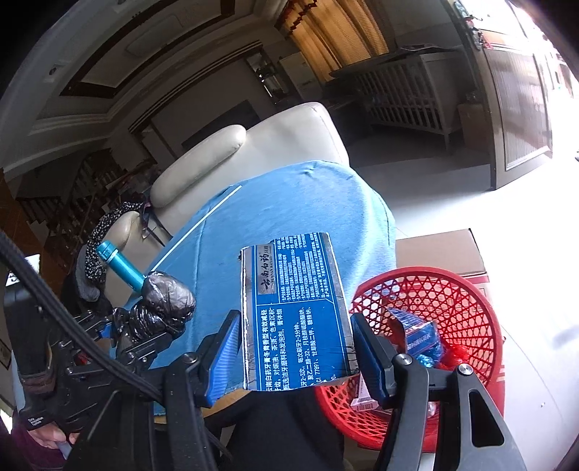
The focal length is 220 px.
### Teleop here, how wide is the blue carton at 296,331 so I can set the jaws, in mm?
roughly 55 millimetres

